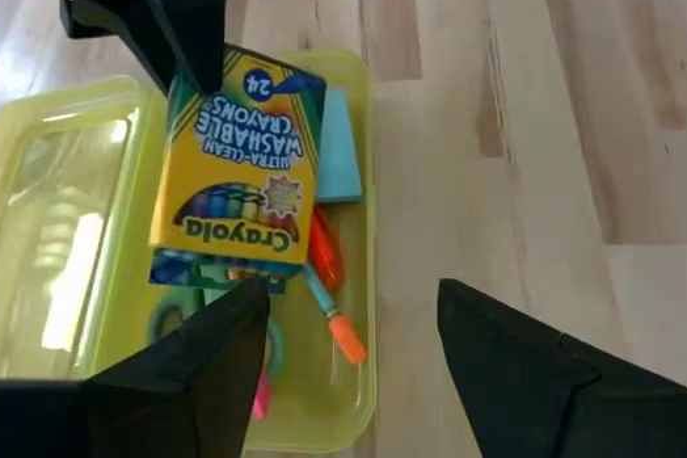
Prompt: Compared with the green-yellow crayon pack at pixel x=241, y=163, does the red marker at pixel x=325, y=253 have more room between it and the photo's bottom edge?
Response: no

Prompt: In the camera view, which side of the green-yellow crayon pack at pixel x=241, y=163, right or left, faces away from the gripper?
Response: left

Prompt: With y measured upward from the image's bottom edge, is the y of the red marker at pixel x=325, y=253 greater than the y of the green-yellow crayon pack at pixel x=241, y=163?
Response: no

